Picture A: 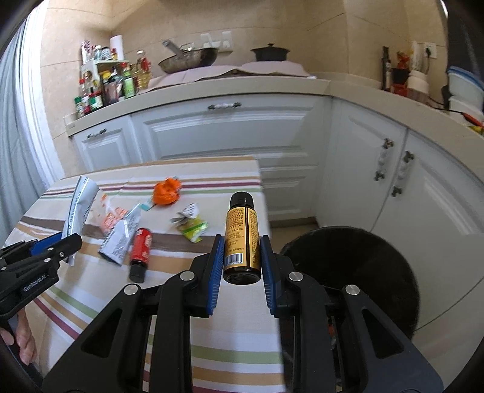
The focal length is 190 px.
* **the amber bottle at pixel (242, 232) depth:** 11.8 centimeters
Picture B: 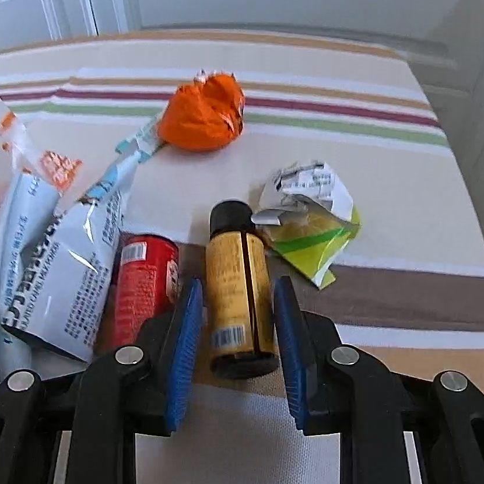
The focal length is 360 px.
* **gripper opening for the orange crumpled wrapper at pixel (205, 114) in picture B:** 4.3 centimeters
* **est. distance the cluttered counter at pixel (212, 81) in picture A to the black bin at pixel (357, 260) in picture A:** 66.6 centimeters
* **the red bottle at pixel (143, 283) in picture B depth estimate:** 12.3 centimeters
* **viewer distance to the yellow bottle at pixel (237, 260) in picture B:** 12.8 centimeters
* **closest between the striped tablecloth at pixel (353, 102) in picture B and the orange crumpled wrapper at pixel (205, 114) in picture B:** The orange crumpled wrapper
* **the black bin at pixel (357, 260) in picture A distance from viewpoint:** 30.6 centimeters
